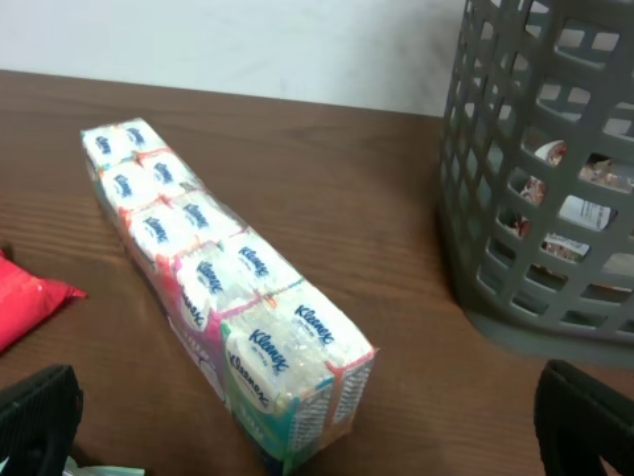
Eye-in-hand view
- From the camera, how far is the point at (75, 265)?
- 30.6 centimeters
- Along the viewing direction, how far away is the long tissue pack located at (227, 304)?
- 20.2 centimeters
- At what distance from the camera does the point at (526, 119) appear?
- 20.6 centimeters
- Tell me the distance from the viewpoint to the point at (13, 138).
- 44.0 centimeters
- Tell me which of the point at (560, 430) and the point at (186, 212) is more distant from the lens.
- the point at (186, 212)
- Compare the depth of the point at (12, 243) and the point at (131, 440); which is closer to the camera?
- the point at (131, 440)
